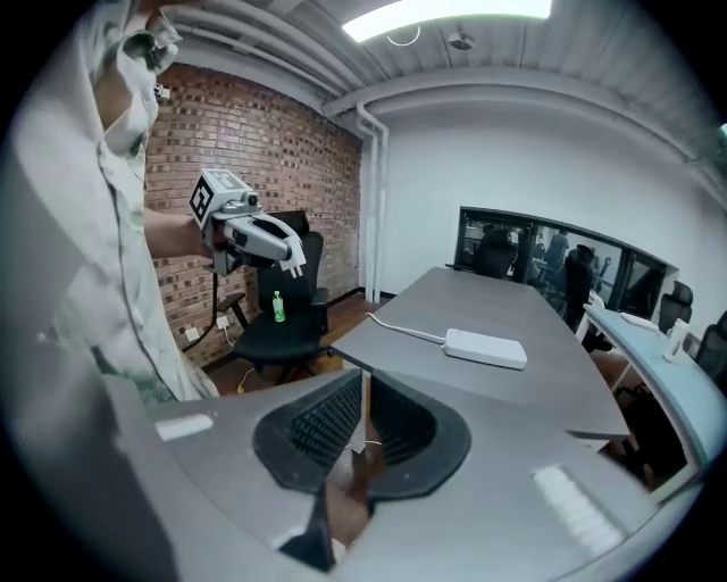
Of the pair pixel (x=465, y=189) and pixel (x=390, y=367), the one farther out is pixel (x=465, y=189).
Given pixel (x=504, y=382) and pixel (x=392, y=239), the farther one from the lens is pixel (x=392, y=239).
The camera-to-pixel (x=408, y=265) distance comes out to 2.11 m.
